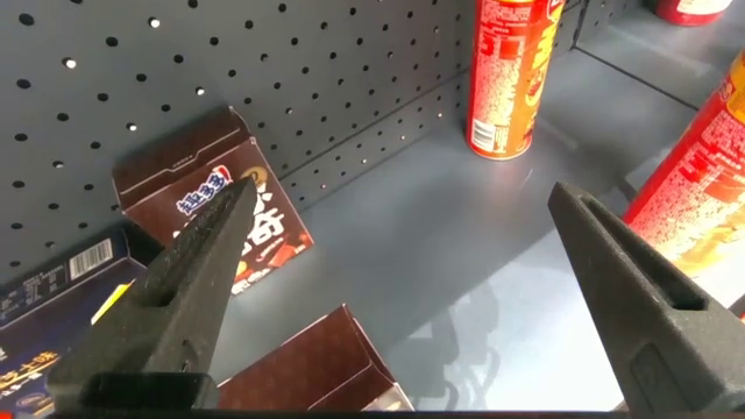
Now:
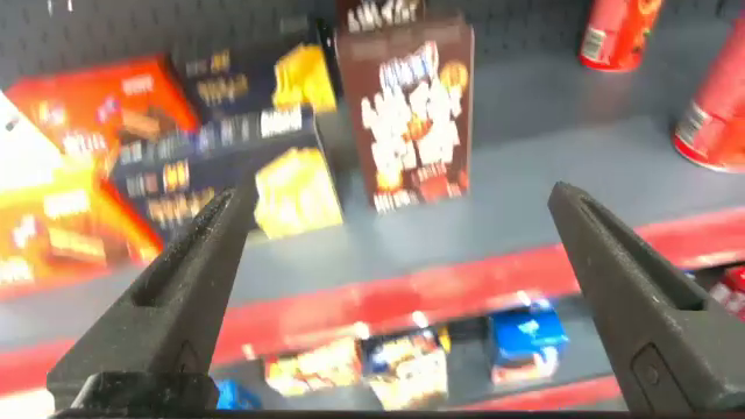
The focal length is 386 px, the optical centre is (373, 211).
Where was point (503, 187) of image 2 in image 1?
[464, 401]
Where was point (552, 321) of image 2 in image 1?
hidden
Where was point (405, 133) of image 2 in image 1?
out of view
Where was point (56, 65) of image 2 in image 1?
out of view
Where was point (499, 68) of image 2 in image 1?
[389, 180]
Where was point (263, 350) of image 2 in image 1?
out of view
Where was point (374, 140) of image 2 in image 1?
out of view
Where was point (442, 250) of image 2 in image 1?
out of view
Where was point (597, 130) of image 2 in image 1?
[533, 262]
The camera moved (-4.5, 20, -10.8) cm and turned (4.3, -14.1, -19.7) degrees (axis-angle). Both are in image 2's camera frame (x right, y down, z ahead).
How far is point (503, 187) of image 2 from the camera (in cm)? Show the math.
In image 1: (464, 401)
Lens distortion: small
With the camera's turn undone = (464, 401) rotated by (-4.3, 14.1, 19.7) degrees = (491, 493)
Parallax in y = 493 - 187 = 306 px
Pixels from centre = 493 - 211 = 282 px
Depth = (focal length · move down - pixels from centre · move ahead) / parallax = (386 · 20 - 282 · (-10.8)) / 306 = (7720 - (-3045.6)) / 306 = 10765.6 / 306 = 35.2 cm
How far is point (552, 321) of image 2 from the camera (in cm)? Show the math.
In image 1: hidden, so can't triangulate
Depth ≈ 54.5 cm
